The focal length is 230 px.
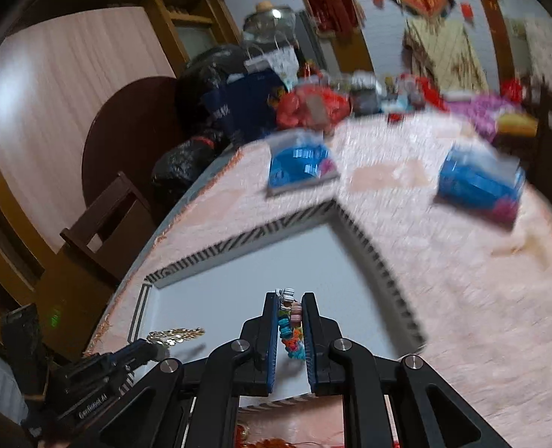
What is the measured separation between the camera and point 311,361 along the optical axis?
6.6 cm

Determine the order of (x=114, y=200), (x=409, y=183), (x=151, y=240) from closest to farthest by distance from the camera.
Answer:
(x=409, y=183), (x=151, y=240), (x=114, y=200)

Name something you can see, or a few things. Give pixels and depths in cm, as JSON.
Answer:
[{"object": "box", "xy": [245, 271], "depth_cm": 31.1}]

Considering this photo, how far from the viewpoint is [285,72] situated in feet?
2.745

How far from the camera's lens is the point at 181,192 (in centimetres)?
83.7

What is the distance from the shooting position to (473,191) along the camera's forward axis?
22.4 centimetres

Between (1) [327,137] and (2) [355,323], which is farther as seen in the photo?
(1) [327,137]

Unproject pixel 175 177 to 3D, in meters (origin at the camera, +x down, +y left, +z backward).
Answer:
(-0.180, 0.374, -0.799)

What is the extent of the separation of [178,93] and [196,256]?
4.318 ft

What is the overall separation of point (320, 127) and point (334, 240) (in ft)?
1.440

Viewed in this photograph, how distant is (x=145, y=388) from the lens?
0.047 meters

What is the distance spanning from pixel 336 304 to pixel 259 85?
0.733 m

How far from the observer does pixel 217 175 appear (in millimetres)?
668

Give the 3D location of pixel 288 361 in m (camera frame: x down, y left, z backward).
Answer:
(0.131, -0.011, -0.193)

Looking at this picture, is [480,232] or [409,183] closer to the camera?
[480,232]

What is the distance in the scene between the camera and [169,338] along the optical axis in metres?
0.197

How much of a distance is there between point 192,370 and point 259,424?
0.160m

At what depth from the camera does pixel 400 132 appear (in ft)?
1.616
